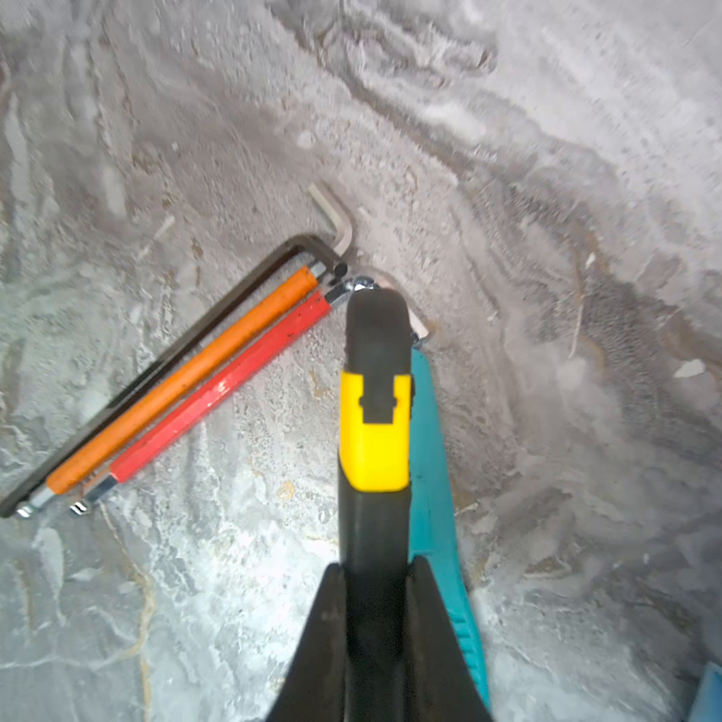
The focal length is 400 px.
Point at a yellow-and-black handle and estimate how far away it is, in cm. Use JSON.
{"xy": [387, 477], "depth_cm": 8.0}
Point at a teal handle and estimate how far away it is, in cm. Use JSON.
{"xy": [443, 555], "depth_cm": 16.4}
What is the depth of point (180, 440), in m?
0.199
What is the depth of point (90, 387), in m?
0.210
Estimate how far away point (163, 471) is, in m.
0.197
